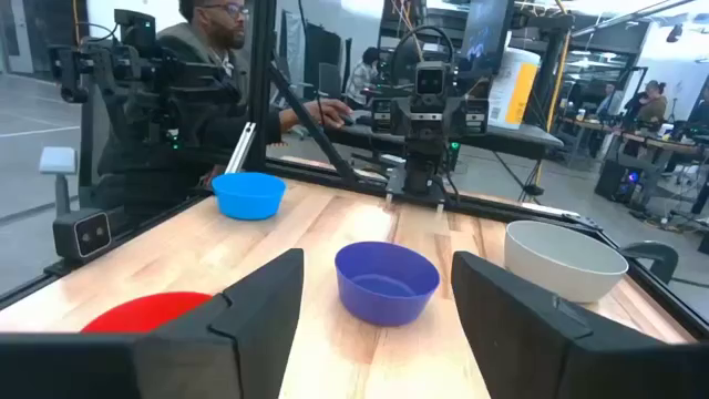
Q1. What's the 3D distance the dark blue bowl near (388, 276) to the red round plastic bowl near (144, 314) in m? Answer in a sentence.
A1. Measured point to point, the dark blue bowl near (388, 276) and the red round plastic bowl near (144, 314) are 0.272 metres apart.

Q2. Estimate the distance from the camera to the dark blue bowl near (388, 276). Measure in m. Answer in a sentence.
A2. From the viewpoint of this photo, the dark blue bowl near (388, 276) is 0.458 metres away.

Q3. Before I do anything, I need to know how wide the dark blue bowl near (388, 276) is. Measure in m. Tell me briefly.
A3. The dark blue bowl near (388, 276) measures 0.113 metres across.

Q4. depth from camera for the red round plastic bowl near (144, 314)
Measure in m. Answer in a sentence.
A4. Judging by eye, the red round plastic bowl near (144, 314) is 0.295 metres from the camera.

